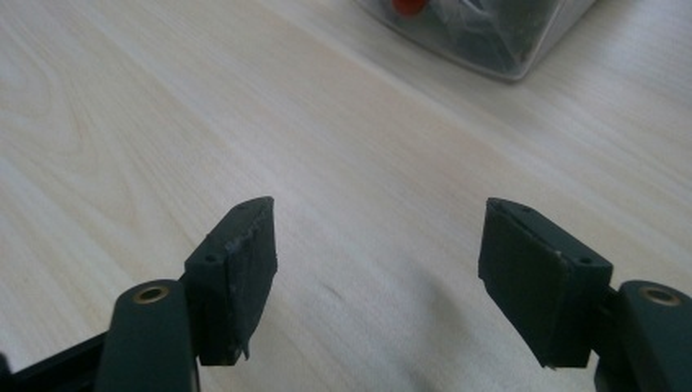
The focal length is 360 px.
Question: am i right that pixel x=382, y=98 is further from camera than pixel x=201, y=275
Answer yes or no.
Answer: Yes

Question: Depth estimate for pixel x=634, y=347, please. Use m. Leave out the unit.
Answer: 0.055

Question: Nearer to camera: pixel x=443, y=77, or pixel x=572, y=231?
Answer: pixel x=572, y=231

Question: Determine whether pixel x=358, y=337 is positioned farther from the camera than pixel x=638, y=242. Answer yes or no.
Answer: No

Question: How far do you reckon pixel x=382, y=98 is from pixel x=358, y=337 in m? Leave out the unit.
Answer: 0.110

